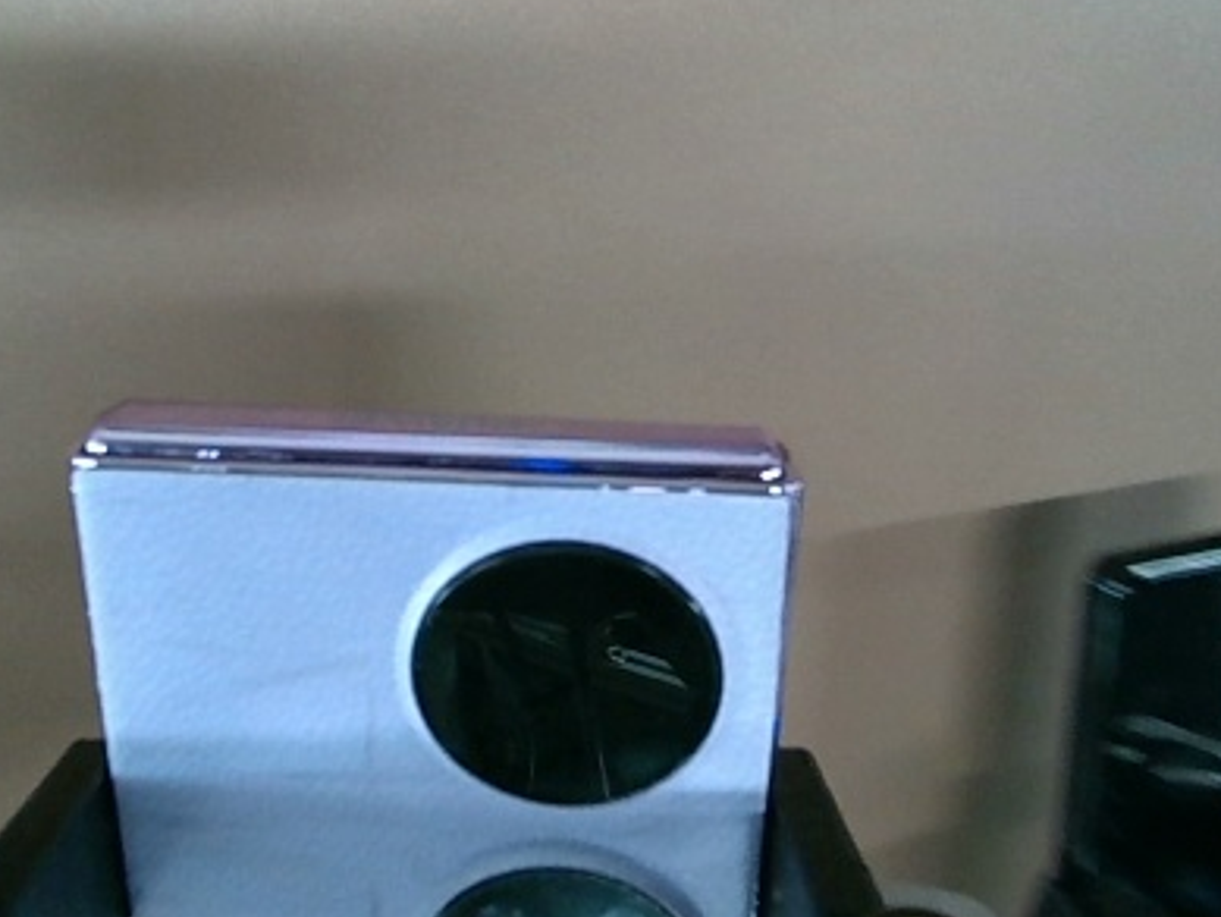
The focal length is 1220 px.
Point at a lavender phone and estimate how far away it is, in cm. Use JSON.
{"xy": [441, 727], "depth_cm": 12.5}
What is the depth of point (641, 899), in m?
0.129
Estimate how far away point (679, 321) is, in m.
0.277
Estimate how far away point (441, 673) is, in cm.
12.3
